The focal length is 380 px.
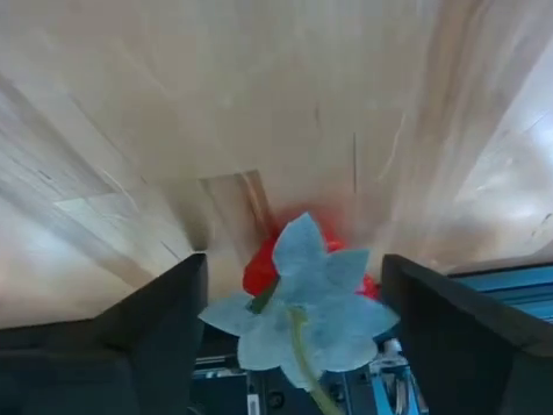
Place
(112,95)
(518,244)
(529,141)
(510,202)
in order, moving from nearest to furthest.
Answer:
1. (112,95)
2. (529,141)
3. (510,202)
4. (518,244)

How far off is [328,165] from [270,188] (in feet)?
0.045

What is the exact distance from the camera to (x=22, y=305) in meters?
0.140

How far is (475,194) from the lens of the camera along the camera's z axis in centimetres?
9.3

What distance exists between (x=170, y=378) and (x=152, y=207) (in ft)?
0.118

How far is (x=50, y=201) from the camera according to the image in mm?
78

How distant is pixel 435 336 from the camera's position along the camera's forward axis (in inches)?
3.17

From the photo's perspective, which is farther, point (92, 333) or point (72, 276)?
point (72, 276)

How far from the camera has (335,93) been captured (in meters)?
0.057

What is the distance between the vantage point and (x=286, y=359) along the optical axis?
8.9 cm

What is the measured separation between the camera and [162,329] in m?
0.067

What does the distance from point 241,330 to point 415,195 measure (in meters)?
0.053

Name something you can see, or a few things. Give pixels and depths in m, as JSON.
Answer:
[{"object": "leafy red strawberry", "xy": [268, 264], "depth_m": 0.091}]

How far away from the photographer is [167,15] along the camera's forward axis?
0.142 ft

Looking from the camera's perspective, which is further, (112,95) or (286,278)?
(286,278)

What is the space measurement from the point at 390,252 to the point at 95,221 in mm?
88

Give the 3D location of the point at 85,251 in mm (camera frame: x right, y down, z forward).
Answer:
(-52, 12, 102)

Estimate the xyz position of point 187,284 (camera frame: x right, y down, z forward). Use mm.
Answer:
(-20, 17, 82)
